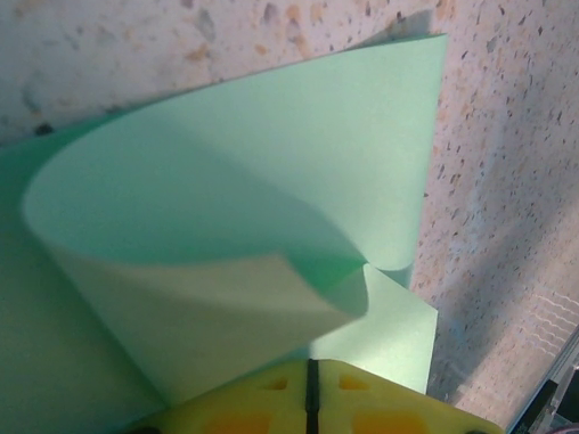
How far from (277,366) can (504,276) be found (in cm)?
13.1

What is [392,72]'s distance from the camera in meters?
0.074

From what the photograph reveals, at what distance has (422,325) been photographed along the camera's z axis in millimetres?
121

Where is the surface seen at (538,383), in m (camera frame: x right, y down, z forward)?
(0.234, 0.156, 0.404)

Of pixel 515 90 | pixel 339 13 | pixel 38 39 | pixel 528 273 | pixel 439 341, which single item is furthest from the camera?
pixel 528 273

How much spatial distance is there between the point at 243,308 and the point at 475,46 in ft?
0.240

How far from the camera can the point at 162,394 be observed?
6.9 centimetres

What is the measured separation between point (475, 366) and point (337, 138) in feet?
0.575

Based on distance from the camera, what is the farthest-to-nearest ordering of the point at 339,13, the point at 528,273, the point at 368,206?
the point at 528,273 → the point at 368,206 → the point at 339,13

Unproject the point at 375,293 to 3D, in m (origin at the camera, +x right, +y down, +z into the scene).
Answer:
(0.019, 0.017, 0.099)

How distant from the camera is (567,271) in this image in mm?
285

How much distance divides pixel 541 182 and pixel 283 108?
5.64 inches

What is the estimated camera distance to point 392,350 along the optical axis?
4.55 inches

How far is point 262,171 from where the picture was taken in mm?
64

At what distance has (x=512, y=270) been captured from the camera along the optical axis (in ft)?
0.607

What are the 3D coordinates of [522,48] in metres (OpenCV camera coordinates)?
(0.059, -0.043, 0.110)

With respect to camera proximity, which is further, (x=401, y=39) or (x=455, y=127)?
(x=455, y=127)

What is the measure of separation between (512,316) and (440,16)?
184 mm

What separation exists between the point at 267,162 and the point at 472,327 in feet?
0.472

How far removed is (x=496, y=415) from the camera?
1.000 feet

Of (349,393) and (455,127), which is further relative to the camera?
(455,127)

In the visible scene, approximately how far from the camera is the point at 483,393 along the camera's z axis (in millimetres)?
242

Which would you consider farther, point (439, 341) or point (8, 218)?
point (439, 341)
